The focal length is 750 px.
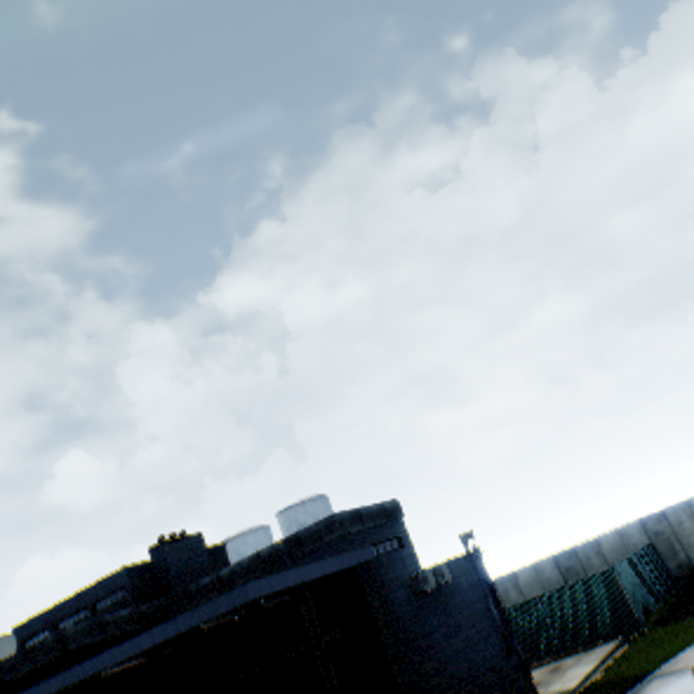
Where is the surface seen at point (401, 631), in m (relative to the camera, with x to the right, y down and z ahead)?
(1.51, 8.00, 24.00)

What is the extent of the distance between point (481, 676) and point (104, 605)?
1314cm

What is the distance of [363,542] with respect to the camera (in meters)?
24.5

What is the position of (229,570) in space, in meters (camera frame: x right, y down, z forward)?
(-3.88, 6.93, 26.04)

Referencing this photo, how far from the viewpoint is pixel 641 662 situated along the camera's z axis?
26.7m

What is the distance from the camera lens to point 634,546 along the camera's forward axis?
39137mm

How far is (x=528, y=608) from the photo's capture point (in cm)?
3538

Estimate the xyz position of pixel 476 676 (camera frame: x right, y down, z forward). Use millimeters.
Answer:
(3962, 9911, 25988)

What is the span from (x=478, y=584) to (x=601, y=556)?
1388 cm

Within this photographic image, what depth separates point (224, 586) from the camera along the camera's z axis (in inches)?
1028

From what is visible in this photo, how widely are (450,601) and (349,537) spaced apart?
4.98 meters

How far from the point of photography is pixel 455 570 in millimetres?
27905

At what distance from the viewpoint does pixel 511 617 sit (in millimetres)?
35805

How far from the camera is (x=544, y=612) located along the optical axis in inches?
1376

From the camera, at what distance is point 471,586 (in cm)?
2825
